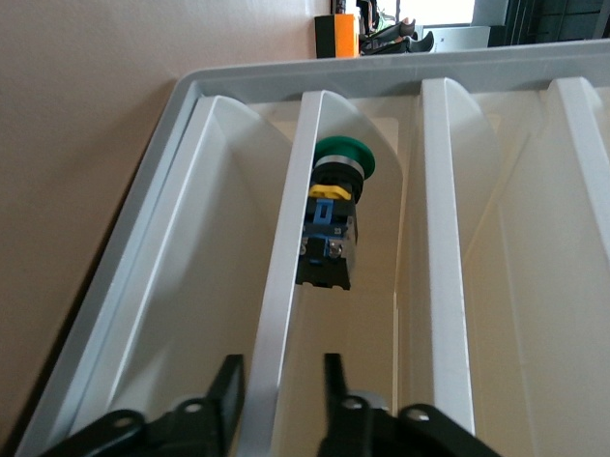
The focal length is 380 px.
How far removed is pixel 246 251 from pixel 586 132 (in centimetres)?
20.9

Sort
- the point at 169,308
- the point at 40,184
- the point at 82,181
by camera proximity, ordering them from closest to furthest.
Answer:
1. the point at 40,184
2. the point at 82,181
3. the point at 169,308

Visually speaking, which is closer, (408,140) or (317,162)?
(317,162)

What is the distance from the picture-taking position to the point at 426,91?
200 mm

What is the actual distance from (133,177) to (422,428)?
0.177 metres

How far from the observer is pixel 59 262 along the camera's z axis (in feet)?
0.502

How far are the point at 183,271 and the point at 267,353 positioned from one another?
0.078m

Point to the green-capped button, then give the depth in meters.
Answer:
(330, 220), 0.181 meters

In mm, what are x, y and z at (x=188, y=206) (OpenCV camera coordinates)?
(-63, -12, 203)

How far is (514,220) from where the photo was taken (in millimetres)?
235

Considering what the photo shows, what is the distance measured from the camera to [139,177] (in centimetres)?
20.0

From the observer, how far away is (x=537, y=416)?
0.199 m

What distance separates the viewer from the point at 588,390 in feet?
0.520

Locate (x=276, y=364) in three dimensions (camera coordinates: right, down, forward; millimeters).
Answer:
(-11, 52, 143)

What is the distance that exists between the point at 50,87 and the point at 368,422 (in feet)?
0.546

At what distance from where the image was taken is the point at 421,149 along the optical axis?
0.189 metres

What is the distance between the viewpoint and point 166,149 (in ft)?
0.684

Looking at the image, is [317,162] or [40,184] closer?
[40,184]
